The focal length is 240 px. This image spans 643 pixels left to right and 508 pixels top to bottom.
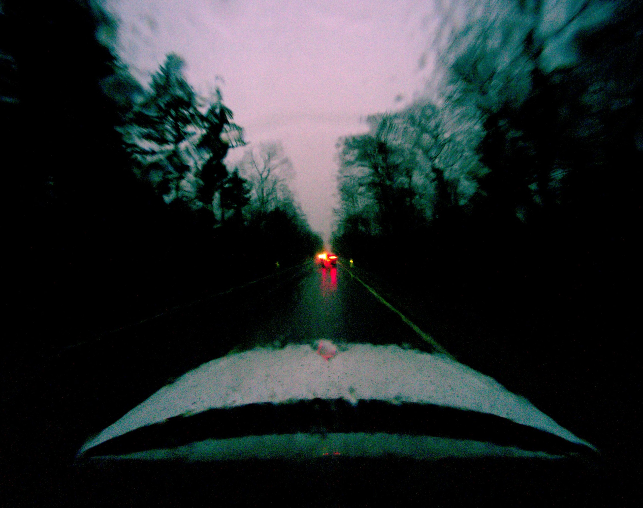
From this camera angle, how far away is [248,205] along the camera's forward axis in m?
32.4

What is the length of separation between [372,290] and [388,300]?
203 centimetres

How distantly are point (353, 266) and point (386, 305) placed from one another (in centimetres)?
1964

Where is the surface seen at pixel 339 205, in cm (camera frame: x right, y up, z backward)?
(205, 685, -3548)

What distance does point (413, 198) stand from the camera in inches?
938

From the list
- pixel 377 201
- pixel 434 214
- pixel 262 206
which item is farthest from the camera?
pixel 262 206

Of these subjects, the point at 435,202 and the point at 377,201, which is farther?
the point at 377,201

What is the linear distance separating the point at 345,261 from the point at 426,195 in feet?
36.8

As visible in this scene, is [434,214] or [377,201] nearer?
[434,214]

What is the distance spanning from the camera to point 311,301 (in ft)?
25.4

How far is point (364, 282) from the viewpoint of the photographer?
12386 millimetres

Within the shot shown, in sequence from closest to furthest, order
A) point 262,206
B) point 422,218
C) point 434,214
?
1. point 434,214
2. point 422,218
3. point 262,206

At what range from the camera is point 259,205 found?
42895mm

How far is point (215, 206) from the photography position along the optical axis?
24.6m

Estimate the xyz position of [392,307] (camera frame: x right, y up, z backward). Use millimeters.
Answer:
(1907, -1559, -6922)

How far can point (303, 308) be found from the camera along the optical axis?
277 inches

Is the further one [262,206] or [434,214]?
[262,206]

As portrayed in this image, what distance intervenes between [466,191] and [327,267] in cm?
1797

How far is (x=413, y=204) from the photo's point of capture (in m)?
23.7

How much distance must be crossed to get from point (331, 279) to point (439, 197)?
15.1 meters

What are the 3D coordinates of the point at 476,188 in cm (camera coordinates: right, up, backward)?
(846, 357, -1356)

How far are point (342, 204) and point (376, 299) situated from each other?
2842 cm

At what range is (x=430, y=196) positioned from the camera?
19805mm
